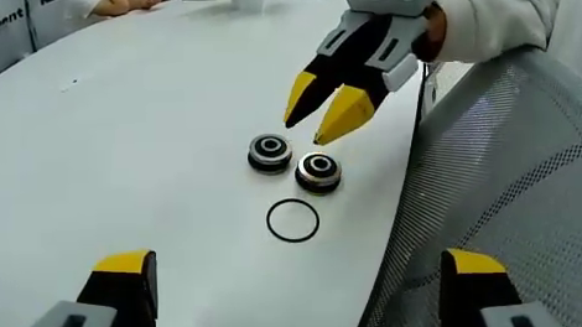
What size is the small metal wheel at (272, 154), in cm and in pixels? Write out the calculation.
Physical size ~ 4.0 cm
Edges: (249, 150), (289, 158)
Apparent size = sqrt((289 - 249)**2 + (158 - 150)**2) = 41 px
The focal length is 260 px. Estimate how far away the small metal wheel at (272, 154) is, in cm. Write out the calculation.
Depth = focal length * physical size / apparent size = 260 * 4.0 / 41 = 25.4 cm
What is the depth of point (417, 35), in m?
0.183
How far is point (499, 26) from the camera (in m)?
0.222
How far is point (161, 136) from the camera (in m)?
0.276
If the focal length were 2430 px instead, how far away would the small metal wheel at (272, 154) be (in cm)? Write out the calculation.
Depth = focal length * physical size / apparent size = 2430 * 4.0 / 41 = 237.1 cm
